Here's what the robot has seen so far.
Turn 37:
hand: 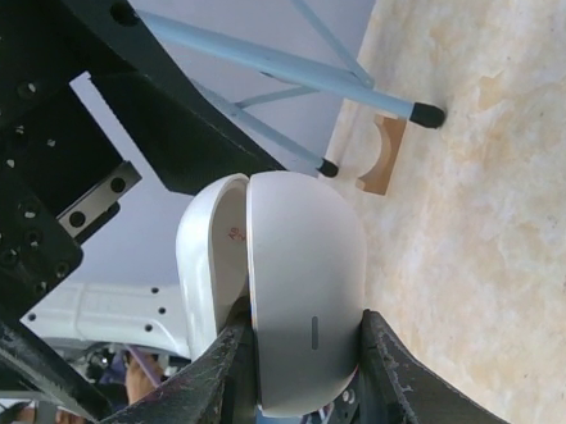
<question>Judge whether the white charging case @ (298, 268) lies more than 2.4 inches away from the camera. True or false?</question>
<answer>True</answer>
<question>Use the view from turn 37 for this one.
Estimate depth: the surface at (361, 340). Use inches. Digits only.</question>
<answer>4.9</answer>
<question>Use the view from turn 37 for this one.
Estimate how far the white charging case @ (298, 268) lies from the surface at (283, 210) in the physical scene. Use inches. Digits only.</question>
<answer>0.5</answer>
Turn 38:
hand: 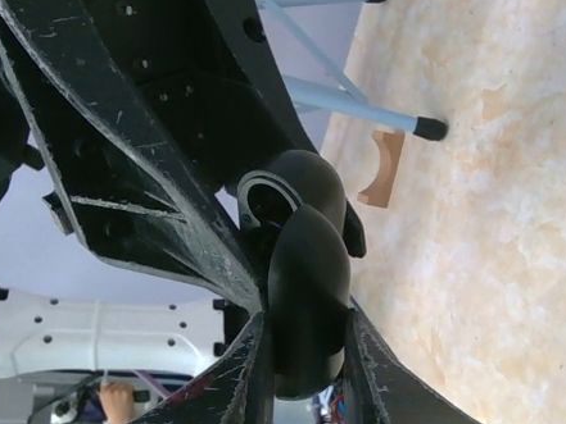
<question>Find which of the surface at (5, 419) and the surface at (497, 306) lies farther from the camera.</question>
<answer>surface at (5, 419)</answer>
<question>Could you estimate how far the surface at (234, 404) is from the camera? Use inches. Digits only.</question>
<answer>3.3</answer>
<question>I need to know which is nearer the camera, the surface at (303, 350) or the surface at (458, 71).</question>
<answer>surface at (303, 350)</answer>
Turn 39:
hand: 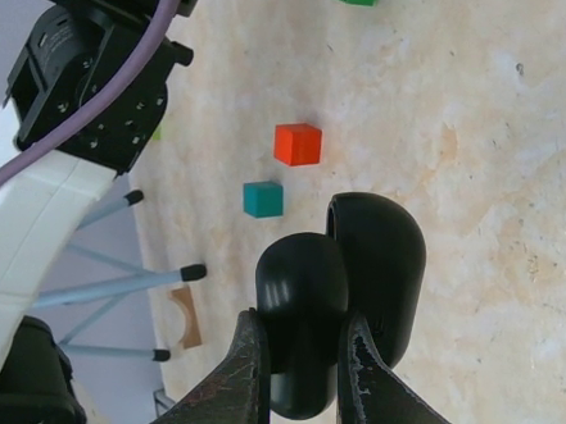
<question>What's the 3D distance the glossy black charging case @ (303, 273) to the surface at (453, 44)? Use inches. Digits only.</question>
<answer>8.2</answer>
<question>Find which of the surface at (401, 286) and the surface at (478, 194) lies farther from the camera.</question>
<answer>surface at (478, 194)</answer>
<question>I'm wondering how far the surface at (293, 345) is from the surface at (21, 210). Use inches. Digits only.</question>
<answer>9.6</answer>
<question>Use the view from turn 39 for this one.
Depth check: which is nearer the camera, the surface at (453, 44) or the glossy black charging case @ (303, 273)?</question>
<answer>glossy black charging case @ (303, 273)</answer>
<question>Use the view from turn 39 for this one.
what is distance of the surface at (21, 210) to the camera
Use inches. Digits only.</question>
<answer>12.1</answer>
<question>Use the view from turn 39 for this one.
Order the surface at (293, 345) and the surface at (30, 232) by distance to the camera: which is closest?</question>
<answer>surface at (293, 345)</answer>
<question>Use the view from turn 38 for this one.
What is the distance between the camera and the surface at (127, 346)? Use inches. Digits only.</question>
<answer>19.3</answer>
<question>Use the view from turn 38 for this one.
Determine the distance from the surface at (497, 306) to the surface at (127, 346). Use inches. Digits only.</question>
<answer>12.3</answer>
